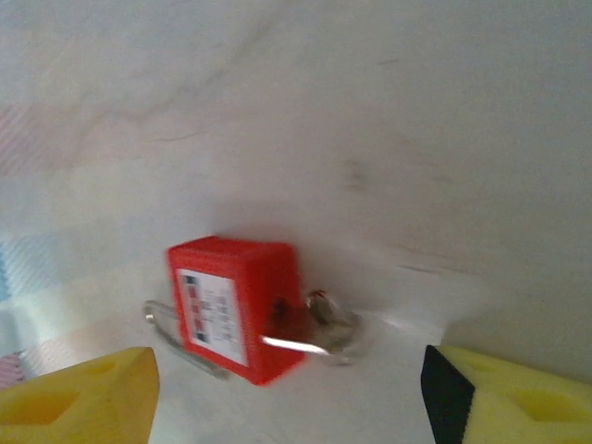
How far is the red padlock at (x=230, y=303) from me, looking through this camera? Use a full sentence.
The red padlock at (x=230, y=303) lies at roughly 11.3cm from the camera.
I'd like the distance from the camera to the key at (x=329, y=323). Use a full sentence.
The estimated depth of the key at (x=329, y=323) from the camera is 11.0cm.
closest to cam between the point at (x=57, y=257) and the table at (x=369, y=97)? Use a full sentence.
Of the point at (x=57, y=257) and the table at (x=369, y=97), the one in front from the camera's view is the table at (x=369, y=97).
